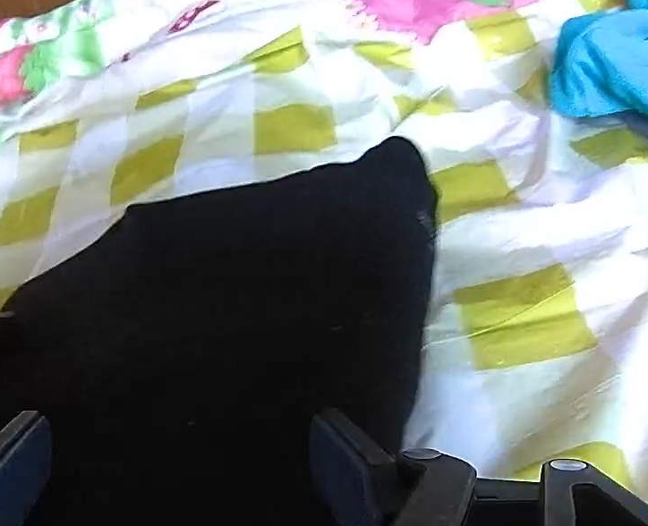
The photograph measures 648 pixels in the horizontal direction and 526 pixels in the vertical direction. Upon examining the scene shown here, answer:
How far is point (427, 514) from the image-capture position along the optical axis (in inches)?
3.20

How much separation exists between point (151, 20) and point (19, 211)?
441mm

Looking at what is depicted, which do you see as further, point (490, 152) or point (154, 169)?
point (154, 169)

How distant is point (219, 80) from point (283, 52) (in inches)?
2.21

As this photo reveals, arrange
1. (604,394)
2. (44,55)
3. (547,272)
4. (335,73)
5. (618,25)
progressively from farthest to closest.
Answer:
(44,55)
(335,73)
(618,25)
(547,272)
(604,394)

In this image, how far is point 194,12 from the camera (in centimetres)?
75.6

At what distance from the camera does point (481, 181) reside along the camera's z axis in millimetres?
375

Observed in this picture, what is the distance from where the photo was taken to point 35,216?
18.57 inches

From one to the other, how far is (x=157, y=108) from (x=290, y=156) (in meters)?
0.161

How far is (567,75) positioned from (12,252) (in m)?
0.396

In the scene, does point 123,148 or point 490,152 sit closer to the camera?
point 490,152

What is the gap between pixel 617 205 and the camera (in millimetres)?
325

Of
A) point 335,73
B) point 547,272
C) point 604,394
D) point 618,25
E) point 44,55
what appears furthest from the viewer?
point 44,55

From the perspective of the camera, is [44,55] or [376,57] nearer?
[376,57]

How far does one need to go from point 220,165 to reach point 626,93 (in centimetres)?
25.9

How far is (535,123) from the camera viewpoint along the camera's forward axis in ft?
1.394

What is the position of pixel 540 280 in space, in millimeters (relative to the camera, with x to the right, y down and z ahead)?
(100, 8, 298)

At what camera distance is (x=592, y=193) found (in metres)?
0.334

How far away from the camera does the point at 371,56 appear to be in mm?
502

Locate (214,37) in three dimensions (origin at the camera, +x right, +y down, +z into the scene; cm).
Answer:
(-9.4, -20.5, 57.7)

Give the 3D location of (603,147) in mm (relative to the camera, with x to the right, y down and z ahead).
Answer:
(170, -67, 372)

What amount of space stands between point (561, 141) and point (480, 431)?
216 millimetres

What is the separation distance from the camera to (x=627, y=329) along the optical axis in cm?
26.6
